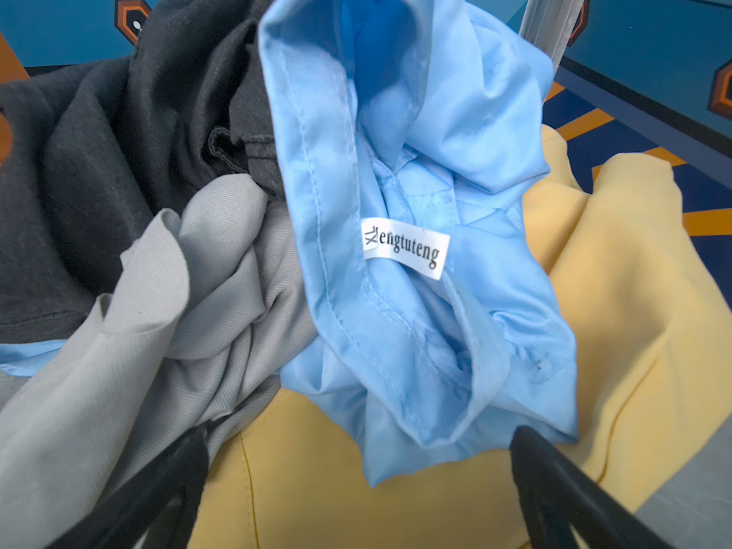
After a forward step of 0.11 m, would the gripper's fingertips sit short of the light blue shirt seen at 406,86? No.
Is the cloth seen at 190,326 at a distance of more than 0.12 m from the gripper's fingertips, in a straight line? No.
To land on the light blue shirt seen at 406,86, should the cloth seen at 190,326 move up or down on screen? up
